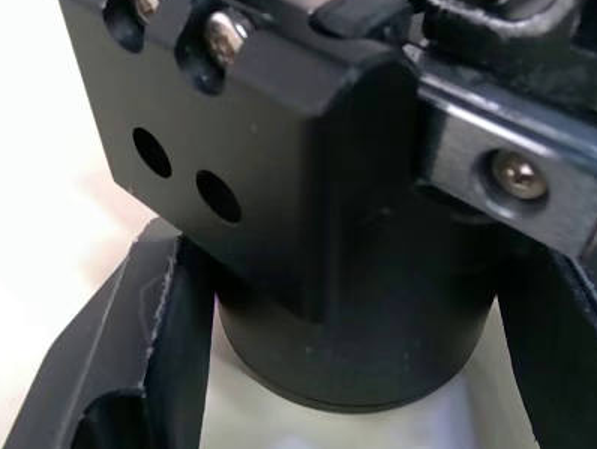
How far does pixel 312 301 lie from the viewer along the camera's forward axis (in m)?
0.058

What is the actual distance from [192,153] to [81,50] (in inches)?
0.68

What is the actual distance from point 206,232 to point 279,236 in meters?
0.011

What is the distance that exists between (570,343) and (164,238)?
50 mm

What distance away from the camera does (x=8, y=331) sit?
0.103 m

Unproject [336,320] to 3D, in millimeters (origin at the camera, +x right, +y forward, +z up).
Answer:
(5, 70, -11)

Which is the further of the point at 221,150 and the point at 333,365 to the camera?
the point at 333,365

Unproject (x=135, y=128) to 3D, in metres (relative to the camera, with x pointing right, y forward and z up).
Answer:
(-0.017, 0.060, 0.010)

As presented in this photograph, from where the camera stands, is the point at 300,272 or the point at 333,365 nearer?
the point at 300,272

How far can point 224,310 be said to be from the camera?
8.7 centimetres

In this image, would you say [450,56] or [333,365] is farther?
[333,365]

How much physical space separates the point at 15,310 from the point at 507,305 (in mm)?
82

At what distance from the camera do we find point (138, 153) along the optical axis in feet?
0.205

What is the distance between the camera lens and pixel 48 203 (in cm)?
12.3

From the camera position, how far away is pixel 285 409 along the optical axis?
3.68 inches

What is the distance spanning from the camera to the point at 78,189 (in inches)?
4.94

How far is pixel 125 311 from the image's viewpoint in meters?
0.066

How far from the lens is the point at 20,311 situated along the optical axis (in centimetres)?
10.6

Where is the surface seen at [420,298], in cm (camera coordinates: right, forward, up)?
(1.4, 7.0, -0.9)

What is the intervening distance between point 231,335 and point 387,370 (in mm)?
25

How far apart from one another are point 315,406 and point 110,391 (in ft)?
0.127
